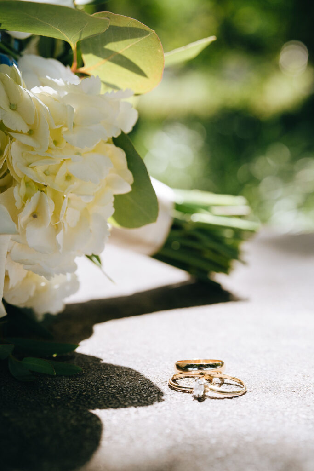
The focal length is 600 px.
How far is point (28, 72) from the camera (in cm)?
24.7
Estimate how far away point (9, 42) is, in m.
0.263
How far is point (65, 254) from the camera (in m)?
0.232
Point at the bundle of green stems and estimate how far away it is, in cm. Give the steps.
Location: (206, 233)
Endpoints: (173, 265), (243, 197)
Apparent span = sqrt((243 - 173)^2 + (265 - 197)^2) = 98 px
Actual span ≈ 6.3 cm
Distance from the camera = focal length * actual span / apparent span = 600 * 6.3 / 98 = 38.6 cm
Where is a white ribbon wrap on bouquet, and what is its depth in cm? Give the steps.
Location: (148, 232)
Endpoints: (129, 249), (174, 192)
Apparent span = sqrt((174 - 129)^2 + (249 - 192)^2) = 73 px
Actual span ≈ 4.3 cm
Distance from the camera = focal length * actual span / apparent span = 600 * 4.3 / 73 = 35.3 cm
